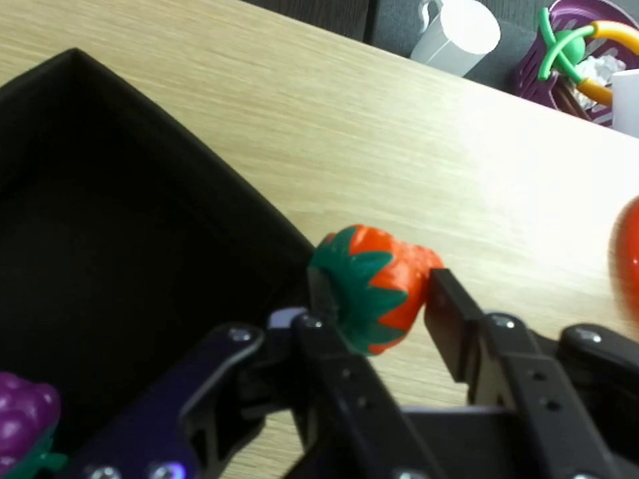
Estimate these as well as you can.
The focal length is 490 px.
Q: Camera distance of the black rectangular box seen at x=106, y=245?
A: It's about 224 mm away.
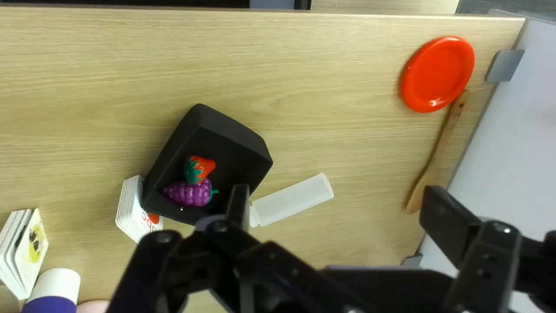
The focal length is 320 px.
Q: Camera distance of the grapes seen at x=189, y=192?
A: It's about 497 mm away.
